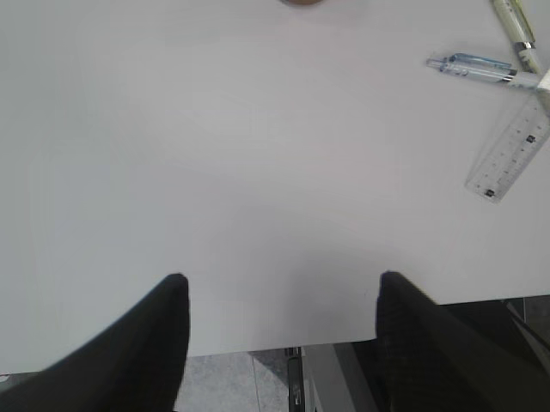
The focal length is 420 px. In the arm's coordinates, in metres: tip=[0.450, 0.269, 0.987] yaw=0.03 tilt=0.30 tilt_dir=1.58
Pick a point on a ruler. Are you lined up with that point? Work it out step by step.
Ruler: at (526, 135)
Where the gripper would land: (278, 212)
Error right in the image: about 0.191 m
Error up in the image: about 0.062 m
Image right, in the arm's axes = (cos(yaw), sin(yaw)) = (cos(0.03), sin(0.03)) = (1.000, 0.030)
Image up, in the arm's axes = (-sin(yaw), cos(yaw)) = (-0.030, 1.000)
Move = error right * image right + error up * image up = 0.191 * (1.000, 0.030) + 0.062 * (-0.030, 1.000) = (0.189, 0.068) m
New position = tip + move = (0.450, 0.269) + (0.189, 0.068) = (0.639, 0.337) m
Distance to move = sqrt(0.189^2 + 0.068^2) = 0.201 m
Lined up (within 0.02 m)? 0.201 >= 0.02, so no
